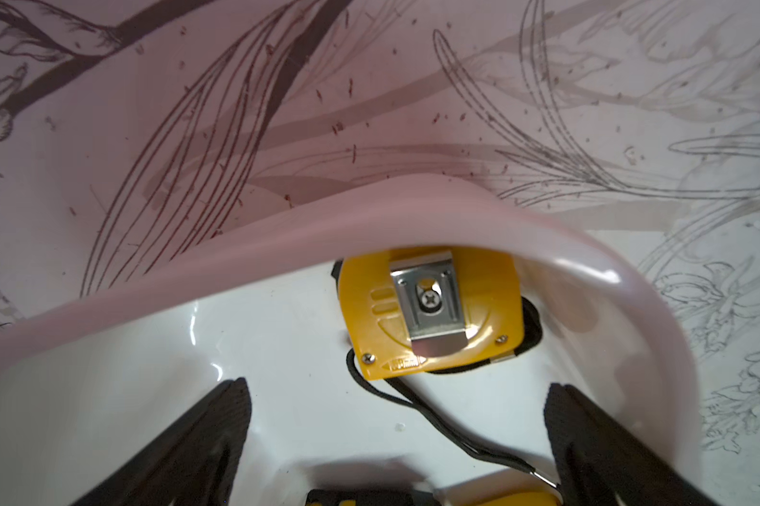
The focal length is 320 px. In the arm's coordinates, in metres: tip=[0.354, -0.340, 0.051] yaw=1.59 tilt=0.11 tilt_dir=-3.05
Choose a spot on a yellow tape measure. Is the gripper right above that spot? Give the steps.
Yellow tape measure: at (432, 310)
Going straight down, the gripper lands at: (401, 366)
Error right in the image: about 0.009 m
Error up in the image: about 0.022 m
Image right, in the arm's axes = (cos(yaw), sin(yaw)) = (cos(1.59), sin(1.59)) = (-0.019, 1.000)
Image up, in the arm's axes = (-sin(yaw), cos(yaw)) = (-1.000, -0.019)
Move = error right * image right + error up * image up = 0.009 * (-0.019, 1.000) + 0.022 * (-1.000, -0.019) = (-0.022, 0.009) m
Goal = tip + move = (0.354, -0.340) + (-0.022, 0.009) = (0.332, -0.331) m
Length of the move = sqrt((-0.022)^2 + 0.009^2) = 0.024 m
Lined up (within 0.02 m)? 0.024 >= 0.02, so no
